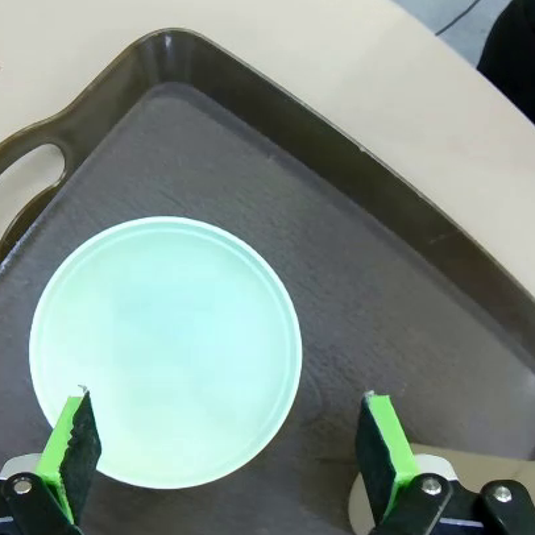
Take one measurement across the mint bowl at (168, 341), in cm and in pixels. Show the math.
Physical size ≈ 11.8 cm
Edge pixels: (62, 263), (271, 440)
Size in pixels = √((271 - 62)² + (440 - 263)²) = 274 px
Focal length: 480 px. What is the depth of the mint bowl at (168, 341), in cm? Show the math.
Distance from the camera = focal length × physical size / size in pixels = 480 × 11.8 / 274 = 20.7 cm
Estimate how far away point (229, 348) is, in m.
0.213
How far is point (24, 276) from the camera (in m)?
0.241
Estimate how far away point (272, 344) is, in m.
0.209
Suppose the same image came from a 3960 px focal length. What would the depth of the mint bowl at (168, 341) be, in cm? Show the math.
Distance from the camera = focal length × physical size / size in pixels = 3960 × 11.8 / 274 = 170.5 cm
